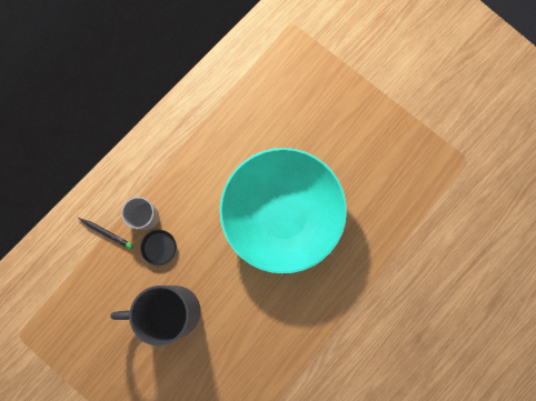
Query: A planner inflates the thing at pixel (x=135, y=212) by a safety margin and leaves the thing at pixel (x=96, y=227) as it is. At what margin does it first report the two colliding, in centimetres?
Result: 2 centimetres
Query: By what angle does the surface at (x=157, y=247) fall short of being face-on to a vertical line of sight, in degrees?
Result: 0 deg
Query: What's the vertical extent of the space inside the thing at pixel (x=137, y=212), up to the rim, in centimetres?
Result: 4 centimetres
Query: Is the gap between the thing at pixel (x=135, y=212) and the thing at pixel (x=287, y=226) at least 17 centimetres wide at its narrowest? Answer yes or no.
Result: no
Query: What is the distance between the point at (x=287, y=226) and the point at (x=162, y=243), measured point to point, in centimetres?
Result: 19 centimetres
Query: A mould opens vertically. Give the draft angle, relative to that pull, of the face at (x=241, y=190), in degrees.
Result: 38 deg
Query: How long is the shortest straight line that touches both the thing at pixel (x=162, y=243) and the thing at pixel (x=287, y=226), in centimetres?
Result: 9 centimetres
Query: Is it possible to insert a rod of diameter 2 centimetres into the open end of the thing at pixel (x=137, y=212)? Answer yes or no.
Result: yes
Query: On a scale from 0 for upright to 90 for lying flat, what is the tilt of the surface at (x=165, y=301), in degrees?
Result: 90 deg
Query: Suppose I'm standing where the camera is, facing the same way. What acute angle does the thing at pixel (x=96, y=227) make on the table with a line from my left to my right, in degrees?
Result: 28 deg
